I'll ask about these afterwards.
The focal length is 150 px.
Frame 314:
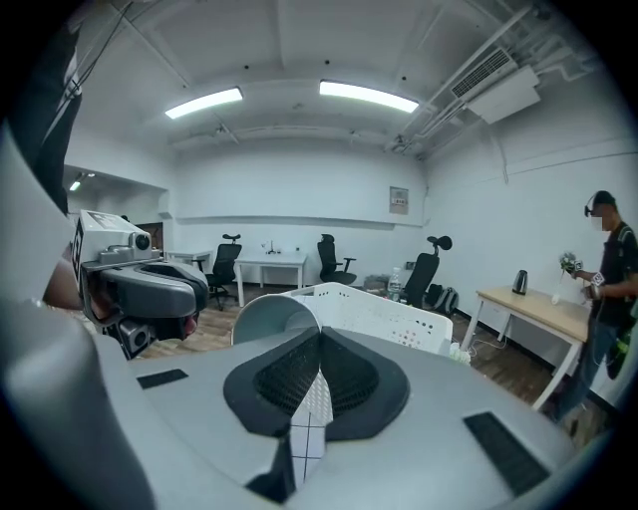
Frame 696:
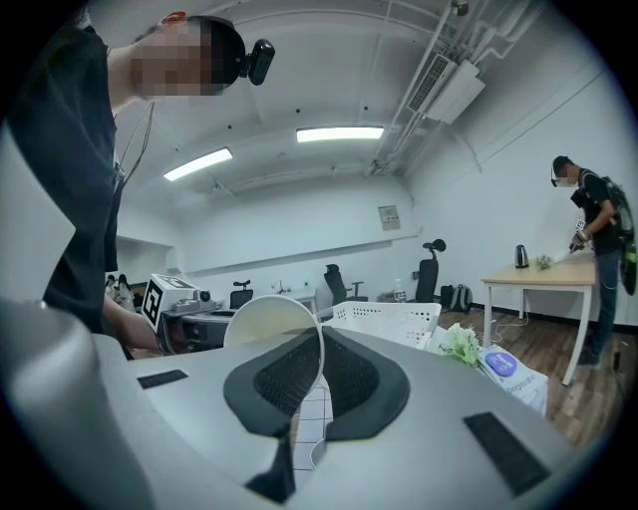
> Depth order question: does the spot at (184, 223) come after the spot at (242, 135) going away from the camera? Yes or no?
yes
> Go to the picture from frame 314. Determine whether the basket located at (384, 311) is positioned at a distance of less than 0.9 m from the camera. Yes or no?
yes
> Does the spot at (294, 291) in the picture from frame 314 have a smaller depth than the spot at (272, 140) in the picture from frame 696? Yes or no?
yes
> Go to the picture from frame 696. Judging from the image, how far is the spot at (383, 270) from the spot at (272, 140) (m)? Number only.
3.23
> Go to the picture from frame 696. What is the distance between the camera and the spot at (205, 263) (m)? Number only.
2.95
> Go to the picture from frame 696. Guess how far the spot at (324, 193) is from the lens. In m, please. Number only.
3.16
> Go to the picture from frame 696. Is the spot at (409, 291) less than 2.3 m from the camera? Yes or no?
no
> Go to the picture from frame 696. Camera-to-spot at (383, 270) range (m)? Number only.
3.10
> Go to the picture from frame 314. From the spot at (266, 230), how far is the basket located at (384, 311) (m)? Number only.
2.88
